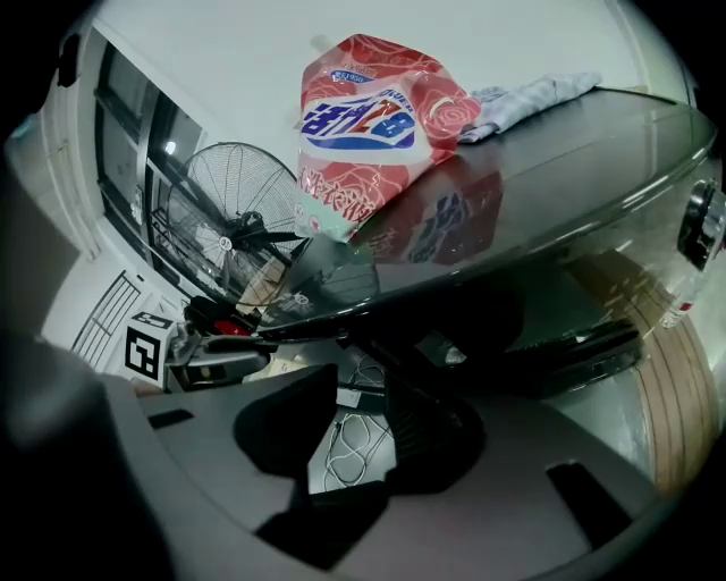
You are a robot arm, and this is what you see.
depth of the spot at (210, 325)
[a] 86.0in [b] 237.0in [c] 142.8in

a

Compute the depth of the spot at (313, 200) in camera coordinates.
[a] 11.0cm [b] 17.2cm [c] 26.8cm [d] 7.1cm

b

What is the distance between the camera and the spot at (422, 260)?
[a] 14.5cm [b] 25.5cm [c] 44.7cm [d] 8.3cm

d

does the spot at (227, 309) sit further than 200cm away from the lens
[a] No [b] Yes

b

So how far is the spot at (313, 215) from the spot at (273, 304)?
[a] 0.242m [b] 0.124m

b

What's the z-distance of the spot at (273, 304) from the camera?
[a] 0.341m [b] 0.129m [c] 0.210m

c

